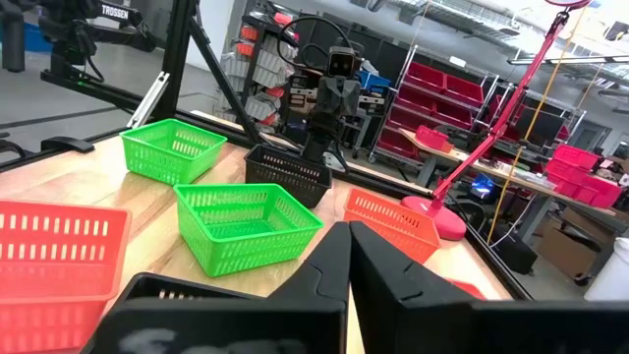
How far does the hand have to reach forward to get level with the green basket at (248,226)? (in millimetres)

288 millimetres

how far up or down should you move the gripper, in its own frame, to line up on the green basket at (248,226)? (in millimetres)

Down: 157 millimetres

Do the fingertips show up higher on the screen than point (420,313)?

Yes

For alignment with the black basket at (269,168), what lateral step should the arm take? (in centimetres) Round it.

Left: 9 centimetres

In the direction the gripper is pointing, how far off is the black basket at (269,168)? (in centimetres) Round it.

40 centimetres

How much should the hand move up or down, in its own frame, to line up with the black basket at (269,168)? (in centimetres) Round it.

Down: 11 centimetres

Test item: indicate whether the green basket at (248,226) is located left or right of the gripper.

Left

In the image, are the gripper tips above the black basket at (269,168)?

No

